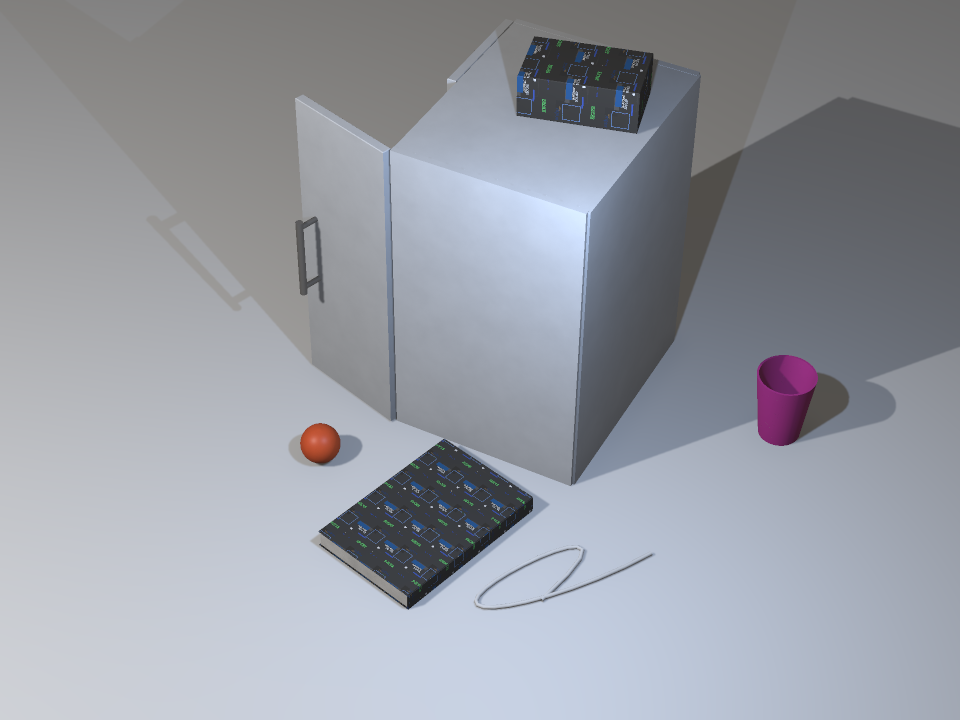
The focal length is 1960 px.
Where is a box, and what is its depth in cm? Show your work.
Pixel: (584, 84)
Opposite edges: (518, 74), (649, 94)
Apparent size = √((649 - 518)² + (94 - 74)²) = 133 px
Actual size ≈ 17.1 cm
Depth = focal length · actual size / apparent size = 1960 · 17.1 / 133 = 252.0 cm
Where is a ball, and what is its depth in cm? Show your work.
Pixel: (320, 443)
Opposite edges: (306, 429), (334, 457)
Apparent size = √((334 - 306)² + (457 - 429)²) = 40 px
Actual size ≈ 5.6 cm
Depth = focal length · actual size / apparent size = 1960 · 5.6 / 40 = 274.4 cm
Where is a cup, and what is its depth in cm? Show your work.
Pixel: (783, 397)
Opposite edges: (787, 355), (787, 444)
Apparent size = 444 - 355 = 89 px
Actual size ≈ 12.7 cm
Depth = focal length · actual size / apparent size = 1960 · 12.7 / 89 = 279.7 cm
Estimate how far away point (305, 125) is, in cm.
260.9
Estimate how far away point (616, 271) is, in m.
2.589
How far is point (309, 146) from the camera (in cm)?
262.7
